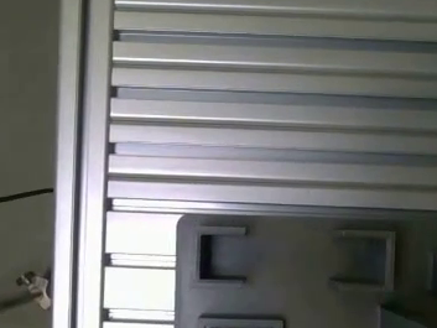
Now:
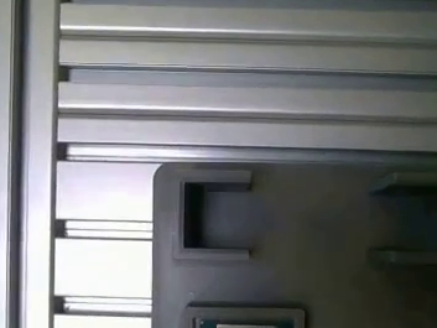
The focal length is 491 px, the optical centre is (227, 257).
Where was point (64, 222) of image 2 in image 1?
[110, 254]
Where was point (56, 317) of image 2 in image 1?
[104, 324]
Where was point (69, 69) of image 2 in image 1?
[115, 145]
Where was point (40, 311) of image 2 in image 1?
[92, 319]
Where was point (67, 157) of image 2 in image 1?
[113, 208]
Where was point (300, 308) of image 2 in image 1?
[280, 320]
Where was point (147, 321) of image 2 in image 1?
[171, 327]
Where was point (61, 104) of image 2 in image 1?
[110, 170]
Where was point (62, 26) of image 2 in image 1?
[112, 114]
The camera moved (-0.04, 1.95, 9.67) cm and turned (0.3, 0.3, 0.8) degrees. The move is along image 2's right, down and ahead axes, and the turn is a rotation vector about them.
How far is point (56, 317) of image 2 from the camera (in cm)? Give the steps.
Same point in image 1: (104, 324)
Lens distortion: small
Without the rotation = (104, 324) rotated by (-0.3, -0.3, -0.8) degrees = (102, 328)
Parallax in x = 102 - 56 = 46 px
Pixels from centre = 102 - 227 = -125 px
Depth = (focal length * move right - pixels from centre * move ahead) / parallax = (491 * (-0.04) - (-125) * 9.67) / 46 = (-19.64 - (-1208.75)) / 46 = 1189.11 / 46 = 25.9 cm
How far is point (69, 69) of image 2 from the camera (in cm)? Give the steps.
Same point in image 1: (115, 145)
Lens distortion: small
Without the rotation = (115, 145) rotated by (-0.3, -0.3, -0.8) degrees = (111, 149)
Parallax in y = 149 - 69 = 80 px
Pixels from centre = 149 - 257 = -108 px
Depth = (focal length * move down - pixels from centre * move ahead) / parallax = (491 * 1.95 - (-108) * 9.67) / 80 = (957.45 - (-1044.36)) / 80 = 2001.81 / 80 = 25.0 cm
